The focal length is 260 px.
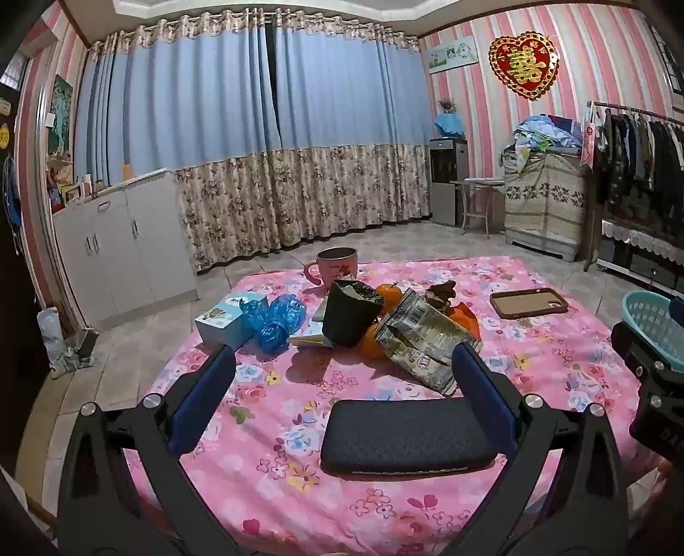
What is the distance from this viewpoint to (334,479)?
16.9 centimetres

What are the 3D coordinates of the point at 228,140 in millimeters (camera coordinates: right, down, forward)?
(-997, -1152, 1951)

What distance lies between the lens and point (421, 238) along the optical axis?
96.93 inches

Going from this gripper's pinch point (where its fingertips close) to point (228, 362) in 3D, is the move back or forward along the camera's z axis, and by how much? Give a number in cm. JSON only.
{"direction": "back", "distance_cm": 3.1}

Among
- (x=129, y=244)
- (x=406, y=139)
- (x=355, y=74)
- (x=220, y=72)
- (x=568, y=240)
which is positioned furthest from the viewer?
(x=406, y=139)

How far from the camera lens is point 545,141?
1.45 metres

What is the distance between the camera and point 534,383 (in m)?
0.22

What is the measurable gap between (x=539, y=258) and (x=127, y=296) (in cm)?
309.4

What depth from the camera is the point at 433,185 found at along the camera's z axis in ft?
9.56

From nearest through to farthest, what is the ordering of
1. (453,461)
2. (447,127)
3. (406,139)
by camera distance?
1. (453,461)
2. (447,127)
3. (406,139)

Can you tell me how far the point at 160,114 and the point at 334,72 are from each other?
1755 mm

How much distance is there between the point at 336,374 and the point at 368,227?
111.10 inches

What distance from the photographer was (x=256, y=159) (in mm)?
2106

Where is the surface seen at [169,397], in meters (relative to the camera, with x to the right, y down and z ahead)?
(-0.057, 0.041, 0.066)

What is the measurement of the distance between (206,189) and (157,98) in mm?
999

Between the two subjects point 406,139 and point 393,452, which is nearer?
point 393,452

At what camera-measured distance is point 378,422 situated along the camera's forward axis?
0.679ft

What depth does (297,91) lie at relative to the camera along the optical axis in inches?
82.03

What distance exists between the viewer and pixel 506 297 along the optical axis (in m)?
0.41

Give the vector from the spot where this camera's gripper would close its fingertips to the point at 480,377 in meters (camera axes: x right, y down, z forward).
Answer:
(0.051, 0.003, -0.049)

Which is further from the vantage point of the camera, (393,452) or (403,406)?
(403,406)

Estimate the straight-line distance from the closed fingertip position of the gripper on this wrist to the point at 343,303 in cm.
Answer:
19.4

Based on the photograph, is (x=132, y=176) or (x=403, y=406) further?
(x=132, y=176)

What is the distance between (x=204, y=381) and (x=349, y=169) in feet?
9.08

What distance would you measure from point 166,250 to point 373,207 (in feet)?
7.07

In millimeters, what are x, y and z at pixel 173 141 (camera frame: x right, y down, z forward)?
(-1414, -1093, 1690)

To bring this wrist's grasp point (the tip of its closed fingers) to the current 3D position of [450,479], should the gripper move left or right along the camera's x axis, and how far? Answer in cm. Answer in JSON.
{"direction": "right", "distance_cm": 8.9}
